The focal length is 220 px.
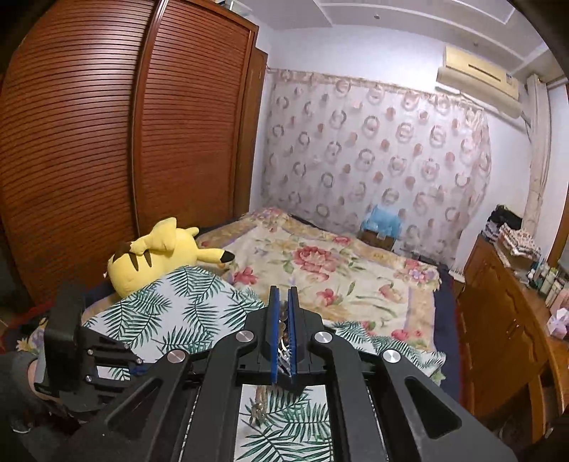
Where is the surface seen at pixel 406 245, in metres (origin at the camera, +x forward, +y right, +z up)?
(1.889, 1.189, -0.054)

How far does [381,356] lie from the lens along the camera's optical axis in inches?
2.55

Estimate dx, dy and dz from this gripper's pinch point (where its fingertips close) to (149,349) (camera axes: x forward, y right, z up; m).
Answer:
(0.195, -0.257, -0.173)

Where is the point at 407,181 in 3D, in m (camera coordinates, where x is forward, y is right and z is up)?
(1.730, 1.131, 0.538)

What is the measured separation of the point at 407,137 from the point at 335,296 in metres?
1.588

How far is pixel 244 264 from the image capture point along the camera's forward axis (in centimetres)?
107.8

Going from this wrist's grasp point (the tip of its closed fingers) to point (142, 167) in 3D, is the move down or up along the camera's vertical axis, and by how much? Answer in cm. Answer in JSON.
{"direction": "up", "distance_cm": 37.2}

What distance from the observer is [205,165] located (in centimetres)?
118.1

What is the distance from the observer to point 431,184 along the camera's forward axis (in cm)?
160.7

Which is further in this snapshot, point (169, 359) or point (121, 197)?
point (121, 197)

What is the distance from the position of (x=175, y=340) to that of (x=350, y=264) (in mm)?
1049

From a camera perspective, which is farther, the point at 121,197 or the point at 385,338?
the point at 121,197

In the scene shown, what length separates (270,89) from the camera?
2001 millimetres

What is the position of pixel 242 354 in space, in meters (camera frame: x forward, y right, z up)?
(0.072, -0.015, -0.042)

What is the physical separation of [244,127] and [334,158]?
3.281ft

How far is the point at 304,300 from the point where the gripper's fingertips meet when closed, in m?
0.811

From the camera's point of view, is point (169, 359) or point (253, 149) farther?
point (253, 149)

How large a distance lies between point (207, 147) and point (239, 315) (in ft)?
3.422

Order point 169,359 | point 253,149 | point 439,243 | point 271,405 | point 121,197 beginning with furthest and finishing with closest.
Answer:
point 253,149 > point 439,243 > point 121,197 > point 271,405 > point 169,359

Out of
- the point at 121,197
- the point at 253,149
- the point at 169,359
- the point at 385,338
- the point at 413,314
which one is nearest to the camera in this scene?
the point at 169,359

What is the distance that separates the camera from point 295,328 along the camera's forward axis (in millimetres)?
86

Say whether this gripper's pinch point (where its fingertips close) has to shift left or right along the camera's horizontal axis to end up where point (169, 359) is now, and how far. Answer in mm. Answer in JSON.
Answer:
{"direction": "left", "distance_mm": 41}

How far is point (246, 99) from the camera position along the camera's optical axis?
1.213 metres

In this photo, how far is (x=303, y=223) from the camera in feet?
5.274

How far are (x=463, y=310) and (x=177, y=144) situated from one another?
2488mm

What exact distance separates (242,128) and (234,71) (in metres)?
0.399

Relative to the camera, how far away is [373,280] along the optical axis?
1105 mm
